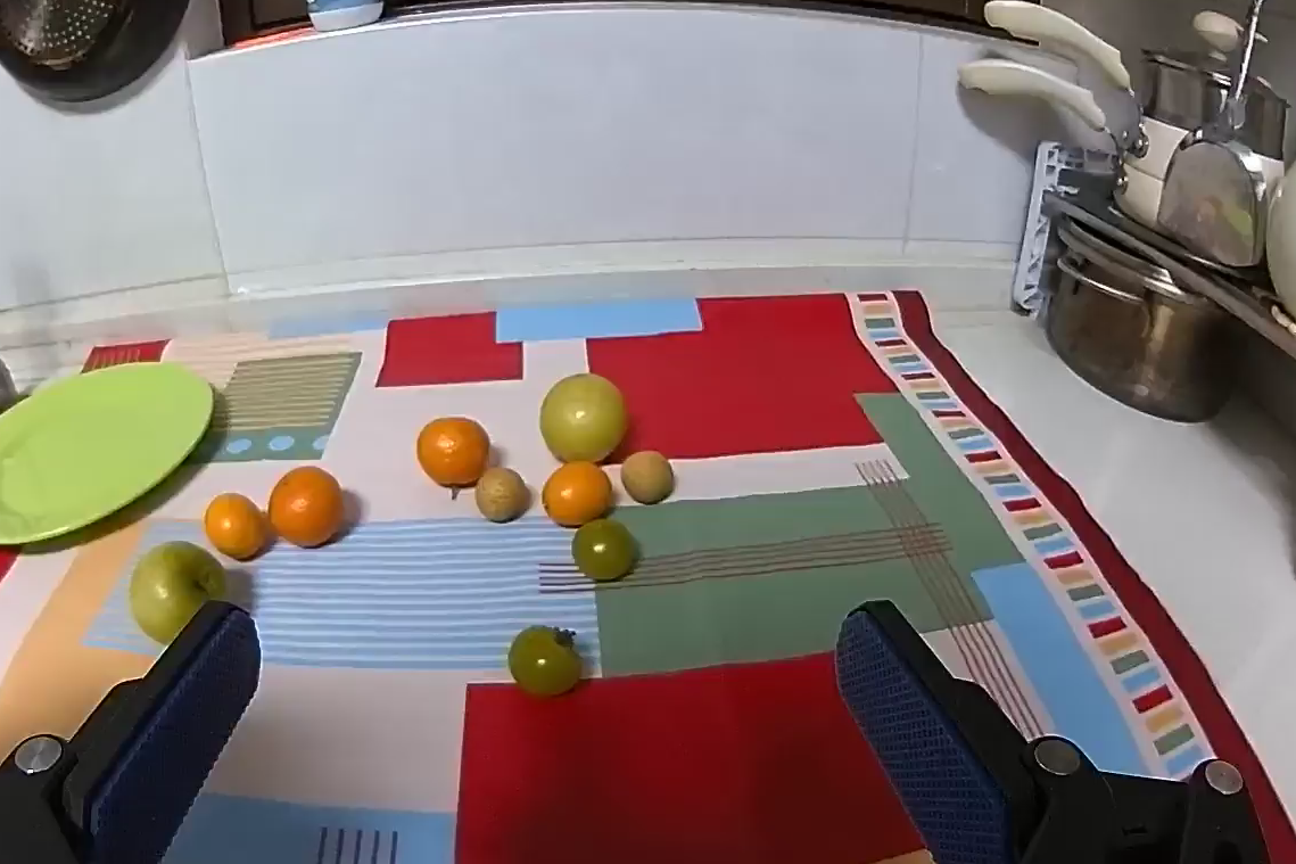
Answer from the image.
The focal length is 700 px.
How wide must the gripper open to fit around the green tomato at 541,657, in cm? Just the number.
2.9

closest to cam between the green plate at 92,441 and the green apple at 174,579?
green apple

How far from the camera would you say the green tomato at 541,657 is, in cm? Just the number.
25.4

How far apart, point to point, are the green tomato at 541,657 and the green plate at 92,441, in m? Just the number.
0.375

